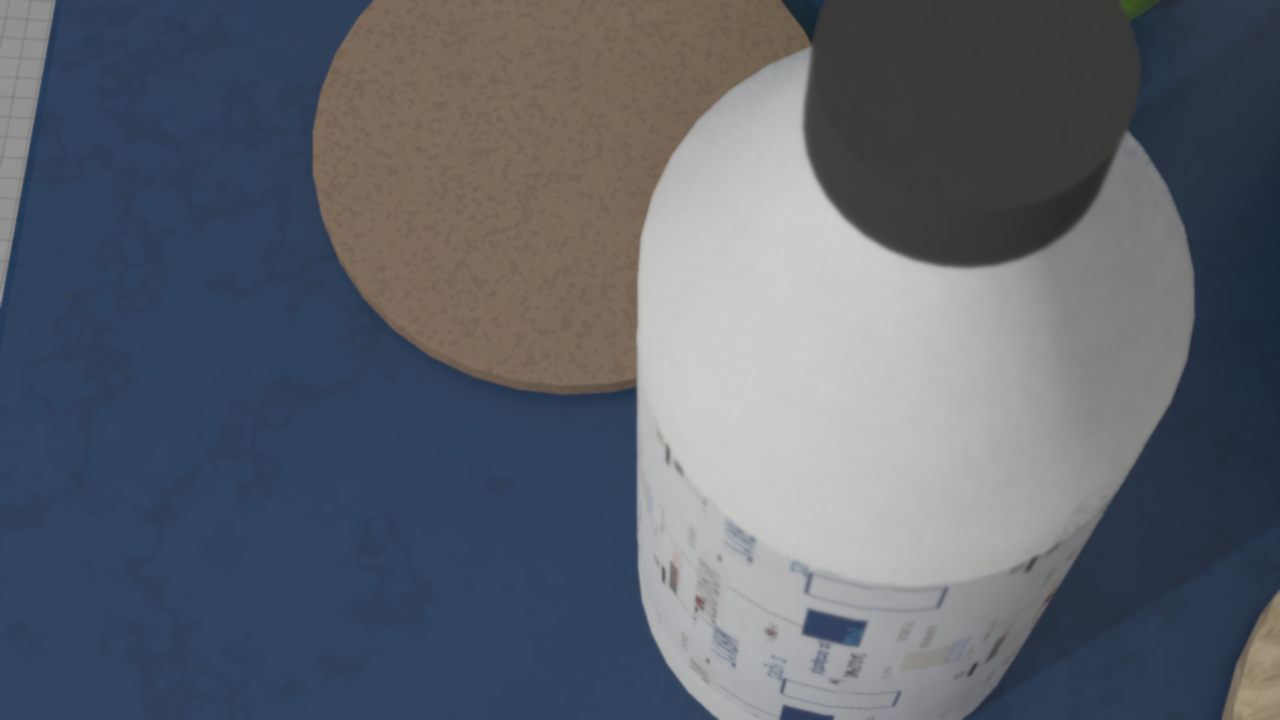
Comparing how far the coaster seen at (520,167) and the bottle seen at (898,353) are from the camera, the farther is the coaster.
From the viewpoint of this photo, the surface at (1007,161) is 208 mm away.
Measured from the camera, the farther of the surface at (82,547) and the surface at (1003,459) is the surface at (82,547).
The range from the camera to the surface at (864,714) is 323 mm.
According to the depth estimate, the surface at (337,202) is 382 mm from the camera.
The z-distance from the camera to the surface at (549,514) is 366 mm.
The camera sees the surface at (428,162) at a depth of 384 mm.
